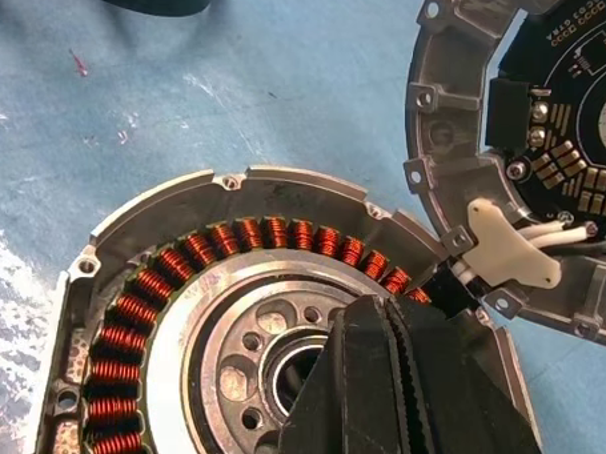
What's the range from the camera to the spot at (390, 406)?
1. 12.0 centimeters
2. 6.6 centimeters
2
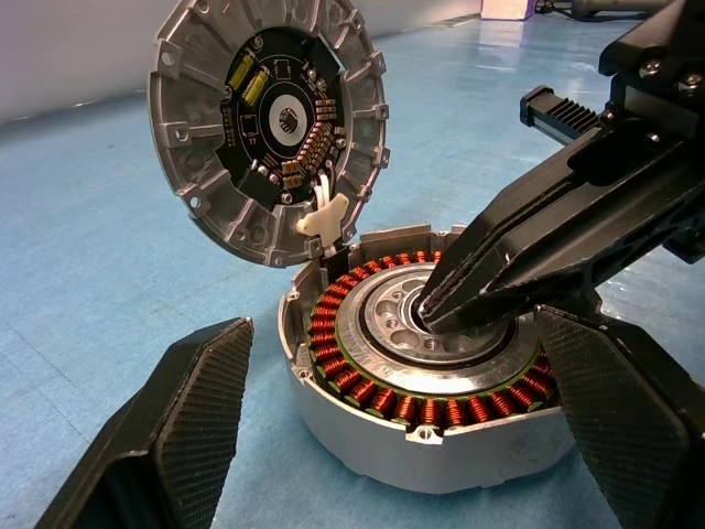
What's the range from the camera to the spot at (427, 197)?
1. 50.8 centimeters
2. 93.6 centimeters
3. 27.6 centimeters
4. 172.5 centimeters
3
